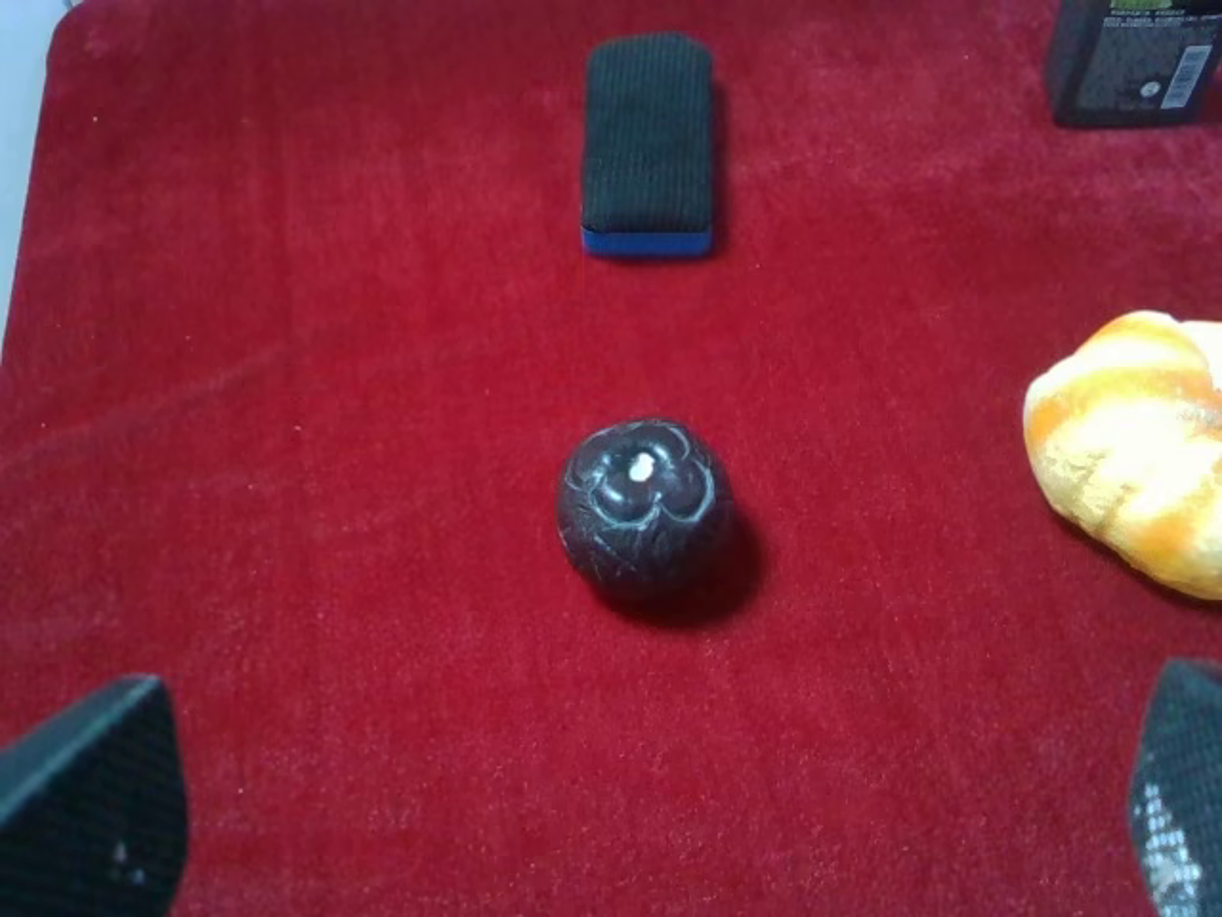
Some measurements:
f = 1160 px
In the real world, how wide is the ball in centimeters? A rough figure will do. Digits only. 6
